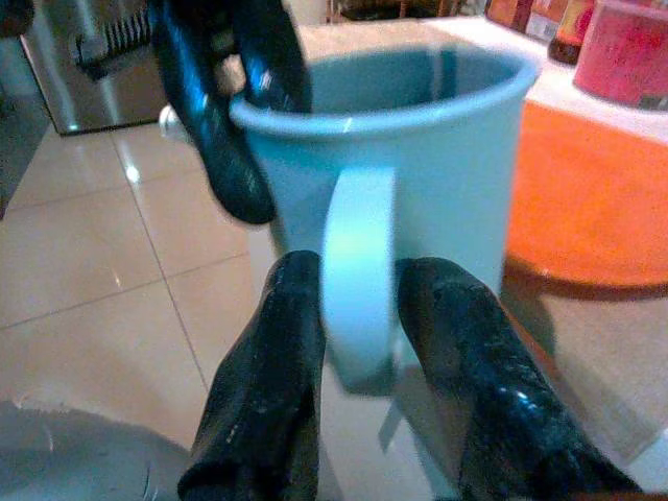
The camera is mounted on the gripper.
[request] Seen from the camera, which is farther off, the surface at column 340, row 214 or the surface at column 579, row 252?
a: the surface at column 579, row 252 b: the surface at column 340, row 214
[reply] a
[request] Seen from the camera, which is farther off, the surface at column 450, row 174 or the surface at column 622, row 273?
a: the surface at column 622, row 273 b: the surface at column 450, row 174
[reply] a
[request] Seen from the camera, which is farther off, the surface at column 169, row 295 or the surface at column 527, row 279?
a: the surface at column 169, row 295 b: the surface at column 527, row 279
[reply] a
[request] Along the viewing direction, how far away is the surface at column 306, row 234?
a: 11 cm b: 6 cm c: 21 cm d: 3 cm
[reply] a
